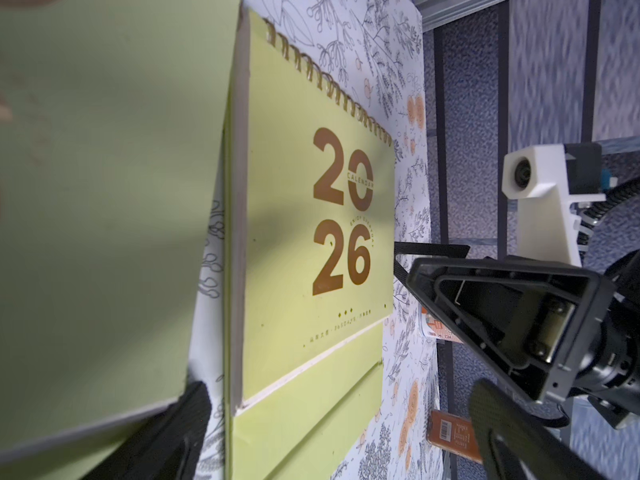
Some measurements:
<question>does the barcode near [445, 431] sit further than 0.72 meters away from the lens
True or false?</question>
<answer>False</answer>
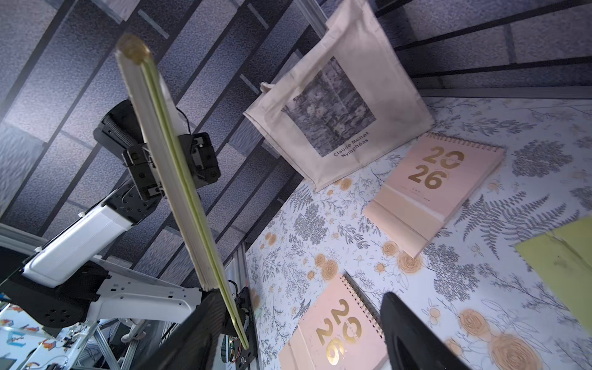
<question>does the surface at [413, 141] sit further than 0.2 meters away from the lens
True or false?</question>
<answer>True</answer>
